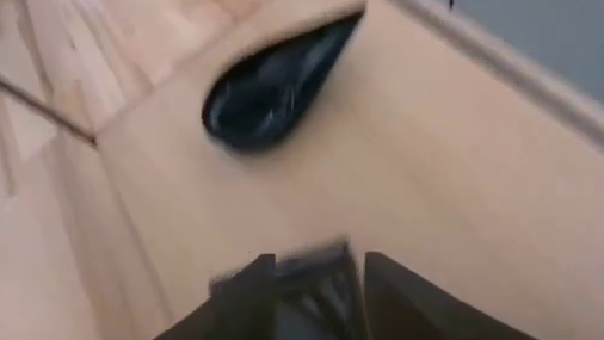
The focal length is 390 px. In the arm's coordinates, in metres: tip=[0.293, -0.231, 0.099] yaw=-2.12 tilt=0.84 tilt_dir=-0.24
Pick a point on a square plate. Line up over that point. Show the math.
Square plate: at (310, 326)
Spot straight below the gripper: (354, 300)
Gap right in the image ≈ -0.018 m
Gap up in the image ≈ -0.009 m
Image right, in the arm's axes = (cos(yaw), sin(yaw)) = (cos(-2.12), sin(-2.12)) = (-0.522, -0.853)
Image up, in the arm's axes = (-sin(yaw), cos(yaw)) = (0.853, -0.522)
Move = gap right * image right + gap up * image up = -0.018 * (-0.522, -0.853) + (-0.009) * (0.853, -0.522) = (0.002, 0.020) m
Goal = tip + move = (0.293, -0.231) + (0.002, 0.020) = (0.295, -0.211) m
Length of the move = sqrt(0.002^2 + 0.020^2) = 0.02010 m
Already lined up (within 0.02 m)? 0.02010 >= 0.02, so no
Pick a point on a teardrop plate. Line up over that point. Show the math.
Teardrop plate: at (278, 82)
Spot straight below the gripper: (354, 300)
Gap right in the image ≈ -0.031 m
Gap up in the image ≈ 0.112 m
Image right, in the arm's axes = (cos(yaw), sin(yaw)) = (cos(-2.12), sin(-2.12)) = (-0.522, -0.853)
Image up, in the arm's axes = (-sin(yaw), cos(yaw)) = (0.853, -0.522)
Move = gap right * image right + gap up * image up = -0.031 * (-0.522, -0.853) + 0.112 * (0.853, -0.522) = (0.112, -0.032) m
Goal = tip + move = (0.293, -0.231) + (0.112, -0.032) = (0.405, -0.263) m
Length of the move = sqrt(0.112^2 + (-0.032)^2) = 0.116 m
Already lined up (within 0.02 m)? 0.116 >= 0.02, so no
